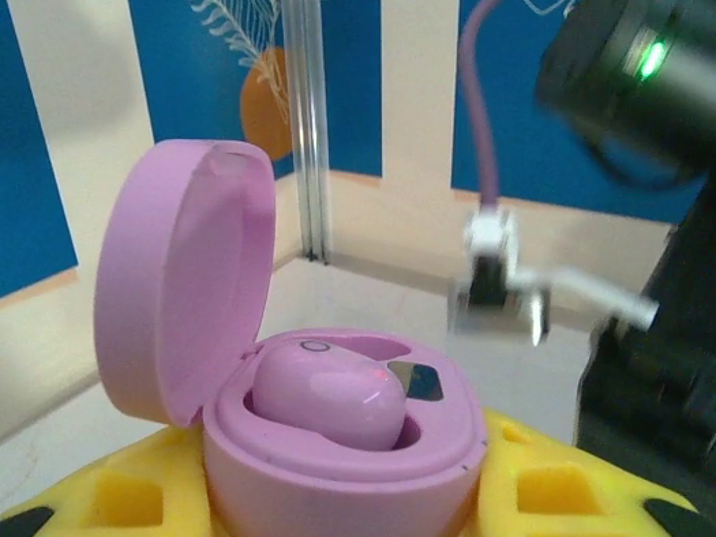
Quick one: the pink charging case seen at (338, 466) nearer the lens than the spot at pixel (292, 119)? Yes
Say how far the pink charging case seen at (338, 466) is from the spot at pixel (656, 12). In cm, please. Looks like 16.4 cm.
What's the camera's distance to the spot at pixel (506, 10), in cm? The camera is 62.4 cm from the spot at pixel (506, 10).
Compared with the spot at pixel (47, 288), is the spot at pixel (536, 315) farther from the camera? No
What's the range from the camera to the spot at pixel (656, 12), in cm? 15.6 cm or so.
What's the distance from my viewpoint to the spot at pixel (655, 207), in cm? The camera is 62.4 cm from the spot at pixel (655, 207).
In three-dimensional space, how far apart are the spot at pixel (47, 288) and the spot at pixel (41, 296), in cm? Just about 1.0 cm.
